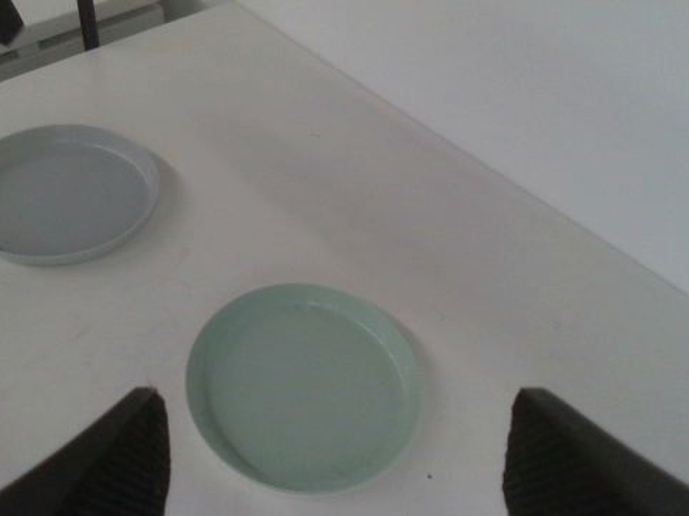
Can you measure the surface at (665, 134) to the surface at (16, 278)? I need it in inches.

23.1 in

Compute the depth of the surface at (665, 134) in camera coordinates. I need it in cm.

59.3 cm

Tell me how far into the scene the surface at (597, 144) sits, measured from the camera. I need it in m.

0.641 m

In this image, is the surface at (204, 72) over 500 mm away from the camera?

yes

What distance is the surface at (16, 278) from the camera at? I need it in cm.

56.2 cm

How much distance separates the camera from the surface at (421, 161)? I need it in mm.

723 mm

